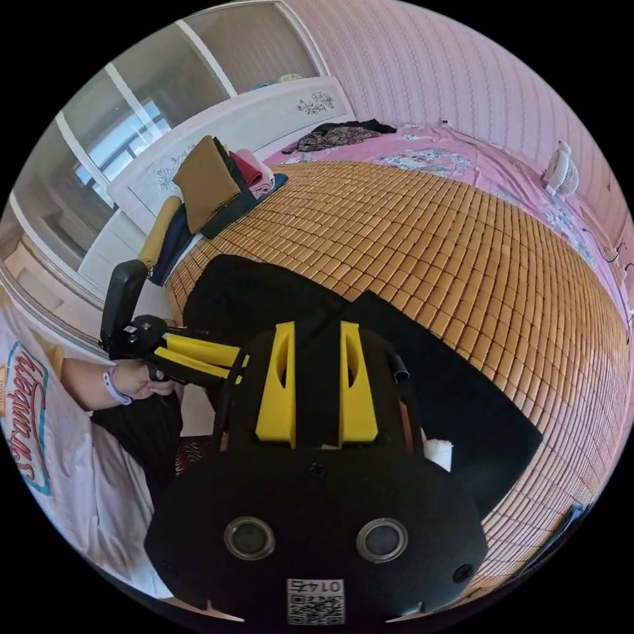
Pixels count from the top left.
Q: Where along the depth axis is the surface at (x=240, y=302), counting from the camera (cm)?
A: 33.2cm
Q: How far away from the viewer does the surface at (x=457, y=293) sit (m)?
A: 0.262m
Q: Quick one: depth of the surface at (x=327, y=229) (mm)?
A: 419mm
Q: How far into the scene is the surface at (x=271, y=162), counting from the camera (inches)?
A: 35.1in
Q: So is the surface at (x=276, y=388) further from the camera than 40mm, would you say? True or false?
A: true
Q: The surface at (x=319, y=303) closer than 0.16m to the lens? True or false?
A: false
